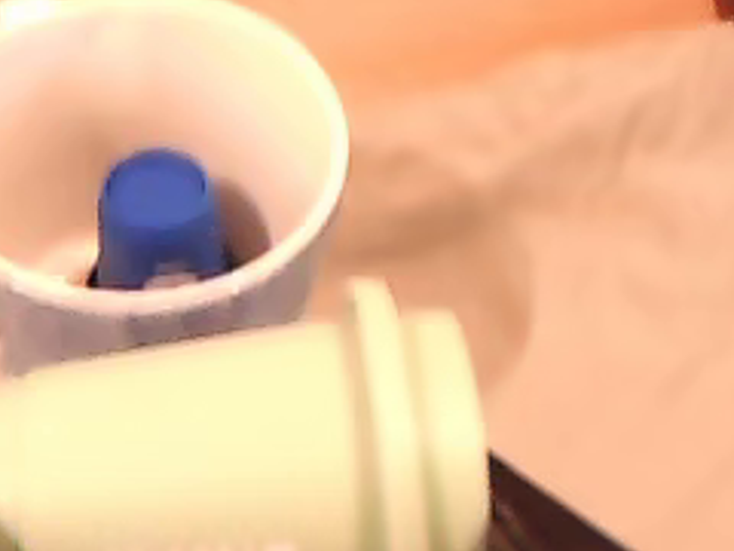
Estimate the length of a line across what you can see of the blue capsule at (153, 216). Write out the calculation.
True span ≈ 2.6 cm
Opposite edges: (99, 226), (220, 206)
Apparent span = √((220 - 99)² + (226 - 206)²) = 123 px
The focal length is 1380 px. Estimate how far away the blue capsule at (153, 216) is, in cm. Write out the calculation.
Depth = focal length × true span / apparent span = 1380 × 2.6 / 123 = 29.2 cm
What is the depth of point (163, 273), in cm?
28.6
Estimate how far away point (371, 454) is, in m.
0.108
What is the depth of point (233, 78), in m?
0.286
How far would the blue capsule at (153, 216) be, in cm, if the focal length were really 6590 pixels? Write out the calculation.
Depth = focal length × true span / apparent span = 6590 × 2.6 / 123 = 139.3 cm
